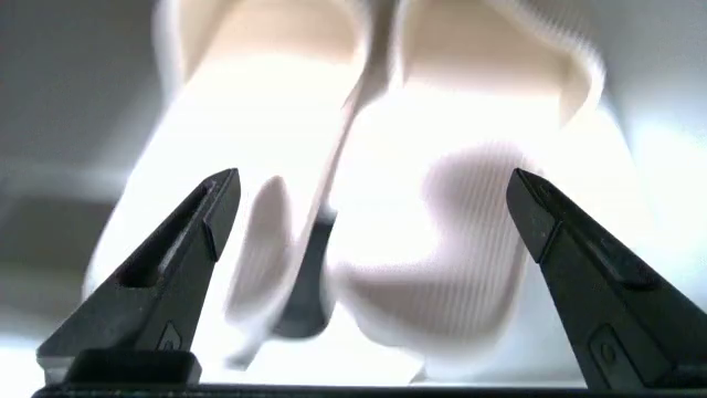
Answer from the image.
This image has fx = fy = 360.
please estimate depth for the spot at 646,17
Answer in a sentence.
The distance between the lens and the spot at 646,17 is 282 millimetres.
